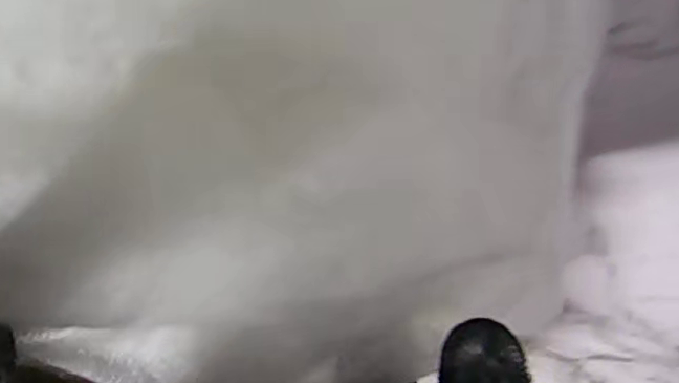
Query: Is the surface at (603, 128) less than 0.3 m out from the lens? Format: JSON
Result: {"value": true}
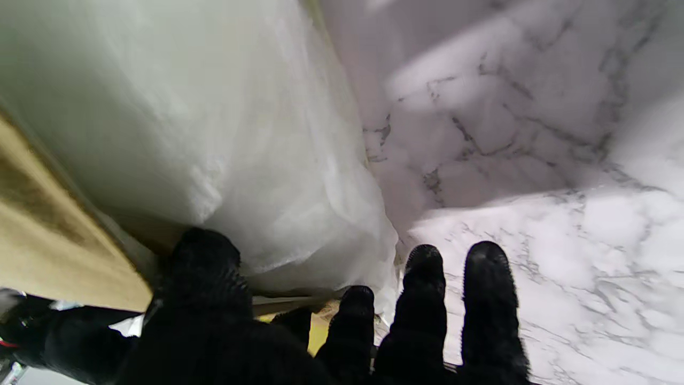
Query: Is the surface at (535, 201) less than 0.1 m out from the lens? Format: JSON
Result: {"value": false}
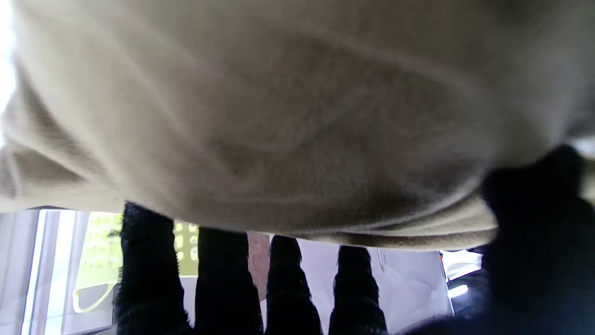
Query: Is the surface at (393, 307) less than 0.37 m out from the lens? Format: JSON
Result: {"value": false}
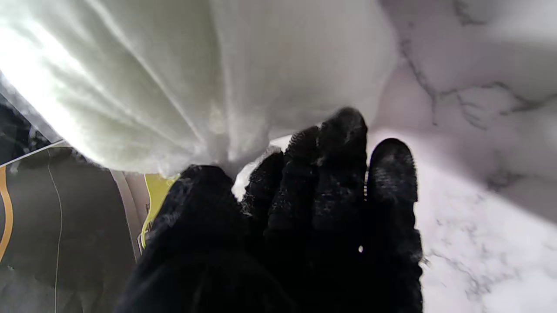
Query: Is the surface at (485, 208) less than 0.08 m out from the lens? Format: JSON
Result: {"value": false}
